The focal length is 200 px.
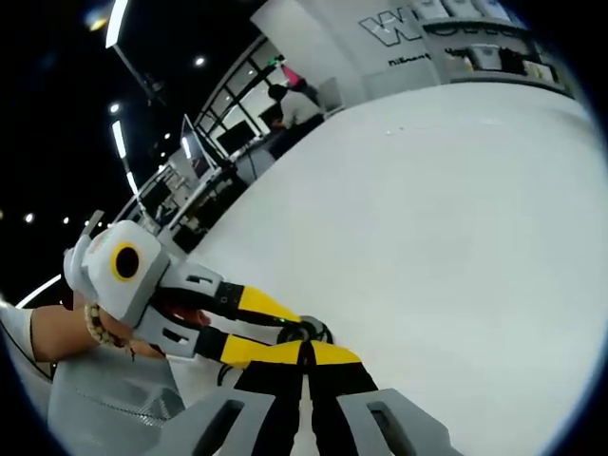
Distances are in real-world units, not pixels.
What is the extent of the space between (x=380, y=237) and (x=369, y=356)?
11.1 cm

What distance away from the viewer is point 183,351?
104 mm

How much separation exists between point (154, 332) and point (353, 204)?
25.0 cm

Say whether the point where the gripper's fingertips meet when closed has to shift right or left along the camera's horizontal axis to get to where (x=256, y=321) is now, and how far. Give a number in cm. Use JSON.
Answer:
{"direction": "left", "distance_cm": 4.4}

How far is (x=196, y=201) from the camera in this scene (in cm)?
59.9

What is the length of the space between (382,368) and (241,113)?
416.1 cm

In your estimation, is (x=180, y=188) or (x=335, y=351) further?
(x=180, y=188)

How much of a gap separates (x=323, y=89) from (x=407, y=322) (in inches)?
92.48

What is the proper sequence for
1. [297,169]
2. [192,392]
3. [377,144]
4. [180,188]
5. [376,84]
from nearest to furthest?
[192,392] < [377,144] < [297,169] < [376,84] < [180,188]

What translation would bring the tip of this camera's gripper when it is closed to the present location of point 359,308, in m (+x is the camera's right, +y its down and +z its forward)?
(0.037, -0.010, 0.021)

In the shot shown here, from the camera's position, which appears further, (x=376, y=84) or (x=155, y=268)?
(x=376, y=84)

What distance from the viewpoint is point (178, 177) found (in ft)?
12.26

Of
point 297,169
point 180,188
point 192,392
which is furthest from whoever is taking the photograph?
point 180,188

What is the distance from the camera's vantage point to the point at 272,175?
582 millimetres

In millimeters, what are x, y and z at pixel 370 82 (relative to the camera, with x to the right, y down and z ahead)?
(352, -885, 809)

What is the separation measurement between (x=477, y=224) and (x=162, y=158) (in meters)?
5.27

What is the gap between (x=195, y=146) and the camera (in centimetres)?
57.7

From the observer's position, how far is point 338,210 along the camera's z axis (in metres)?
0.26

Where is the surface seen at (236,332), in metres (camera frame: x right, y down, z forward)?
(-0.079, 0.101, 0.199)

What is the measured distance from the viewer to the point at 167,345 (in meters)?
0.10

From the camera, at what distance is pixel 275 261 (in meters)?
0.25

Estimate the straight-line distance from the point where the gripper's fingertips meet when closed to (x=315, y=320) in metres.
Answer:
0.01

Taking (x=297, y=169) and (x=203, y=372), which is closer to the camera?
(x=203, y=372)

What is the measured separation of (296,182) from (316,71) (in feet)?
6.93

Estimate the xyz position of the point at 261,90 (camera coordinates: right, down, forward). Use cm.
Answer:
(-76.8, -259.0, 266.3)

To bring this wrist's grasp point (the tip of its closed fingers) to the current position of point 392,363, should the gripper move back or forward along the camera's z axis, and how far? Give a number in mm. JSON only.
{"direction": "back", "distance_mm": 23}

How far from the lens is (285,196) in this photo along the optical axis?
1.291ft
